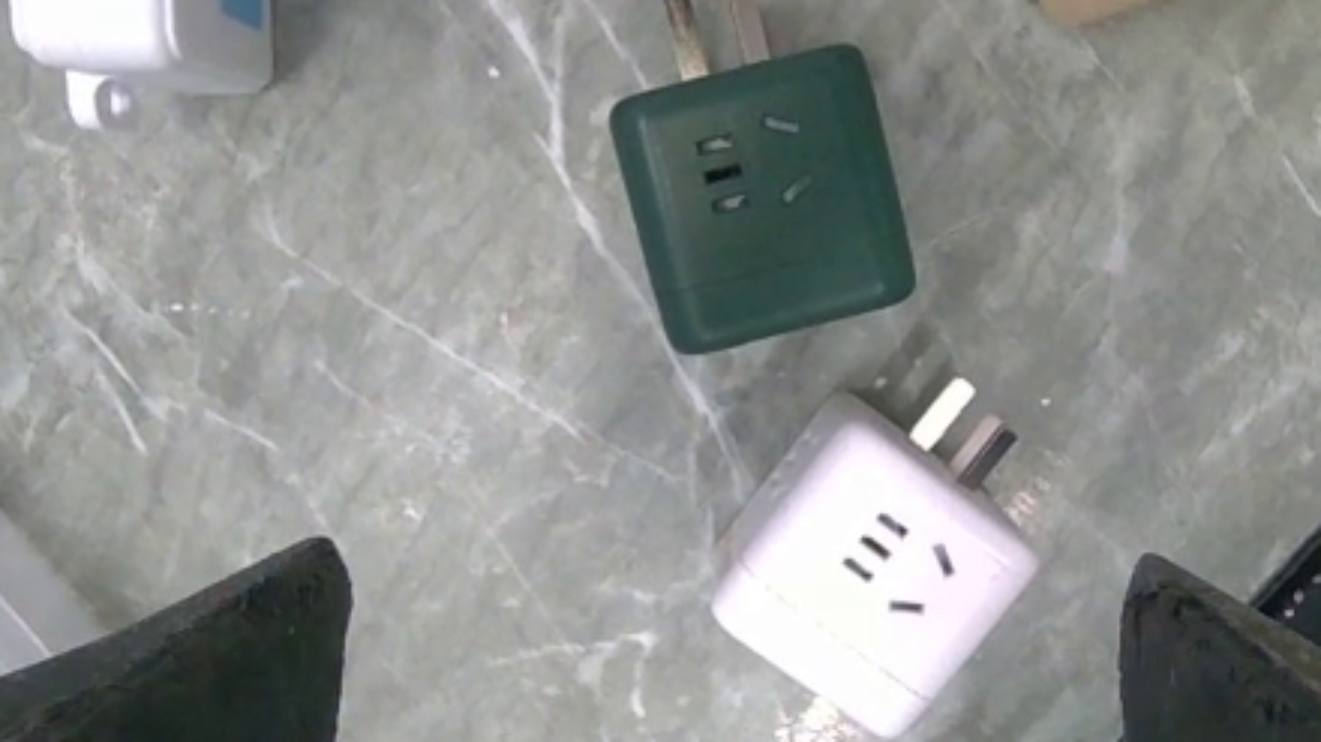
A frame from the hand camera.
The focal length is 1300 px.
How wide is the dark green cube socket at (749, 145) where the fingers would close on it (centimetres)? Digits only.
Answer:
5.6
